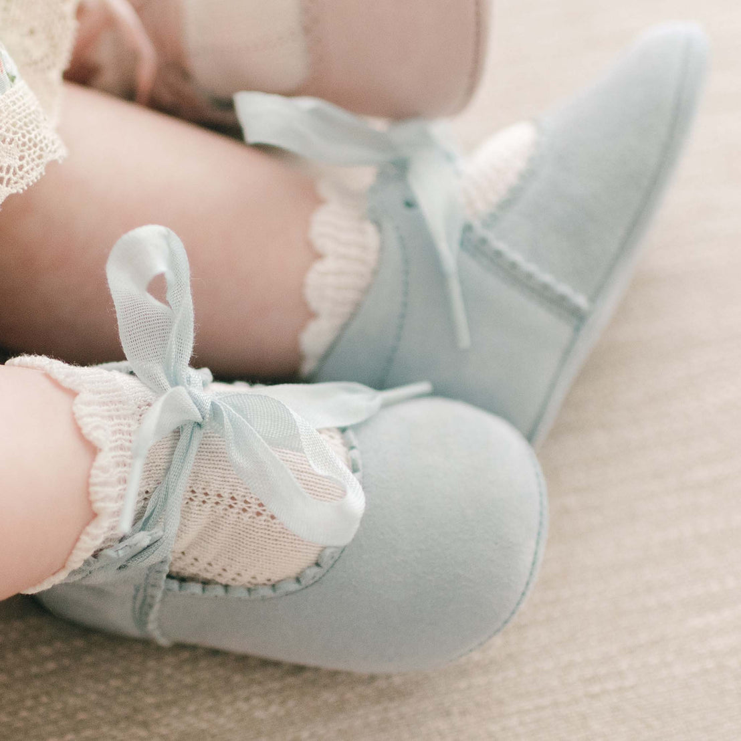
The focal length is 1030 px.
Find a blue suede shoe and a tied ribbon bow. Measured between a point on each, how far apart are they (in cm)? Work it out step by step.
Blue suede shoe: at (371, 556), depth ≈ 20.5 cm
Tied ribbon bow: at (228, 410), depth ≈ 18.7 cm
Offset in the image plane ≈ 3.9 cm
Depth offset = 20.5 - 18.7 = 1.8 cm
Distance = sqrt(offset in the image plane^2 + depth offset^2) = sqrt(3.9^2 + 1.8^2) = 4.3 cm
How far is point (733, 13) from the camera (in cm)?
30.5
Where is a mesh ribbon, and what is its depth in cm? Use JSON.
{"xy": [372, 150], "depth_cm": 24.1}
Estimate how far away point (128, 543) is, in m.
0.184
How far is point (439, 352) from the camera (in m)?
0.238
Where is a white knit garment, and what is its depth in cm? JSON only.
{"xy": [206, 498], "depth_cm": 19.4}
